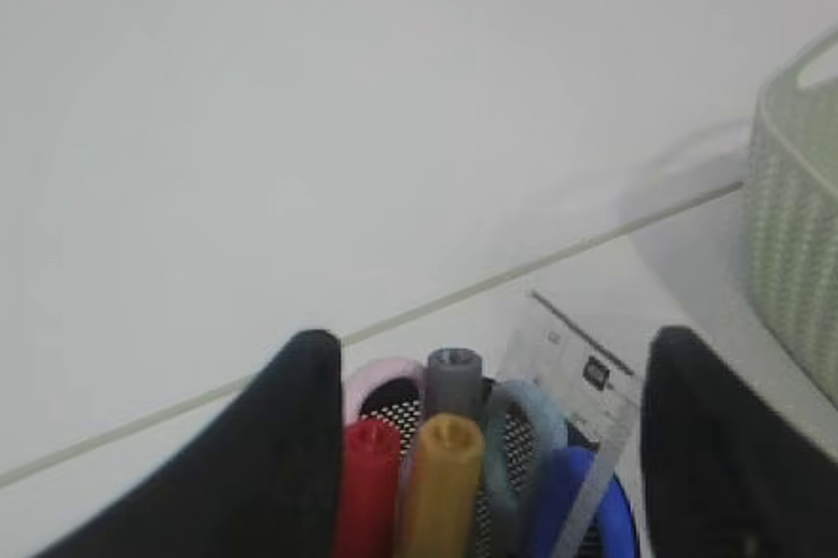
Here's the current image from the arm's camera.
**Question:** What lateral correction lines the TCP up with the scissors at (583, 539)? Use a full sentence.
**Answer:** Laterally, the scissors at (583, 539) lie away from the gripper tips by 0.018 m to the right.

**Question:** If the gripper moves 0.03 m in the direction it points, is it still short of the scissors at (583, 539), or not?
**Answer:** Yes.

